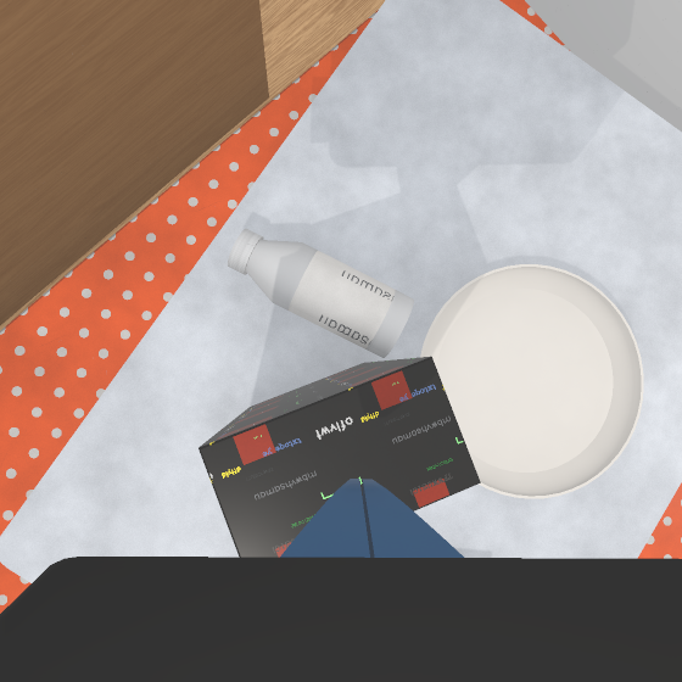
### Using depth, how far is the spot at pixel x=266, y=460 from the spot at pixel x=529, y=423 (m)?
roughly 0.272 m

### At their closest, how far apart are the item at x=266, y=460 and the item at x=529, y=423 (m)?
roughly 0.026 m

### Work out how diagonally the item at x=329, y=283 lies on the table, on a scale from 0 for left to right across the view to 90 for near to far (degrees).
roughly 26 degrees

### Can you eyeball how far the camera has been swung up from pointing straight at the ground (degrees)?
roughly 6 degrees

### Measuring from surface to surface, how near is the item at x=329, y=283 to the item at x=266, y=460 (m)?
roughly 0.008 m

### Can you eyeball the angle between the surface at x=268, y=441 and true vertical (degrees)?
roughly 90 degrees

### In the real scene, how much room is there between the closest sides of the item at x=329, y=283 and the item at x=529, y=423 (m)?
roughly 0.022 m

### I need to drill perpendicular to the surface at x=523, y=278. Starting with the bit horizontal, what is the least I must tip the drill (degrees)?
roughly 55 degrees

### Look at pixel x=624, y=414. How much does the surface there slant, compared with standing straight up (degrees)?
roughly 52 degrees

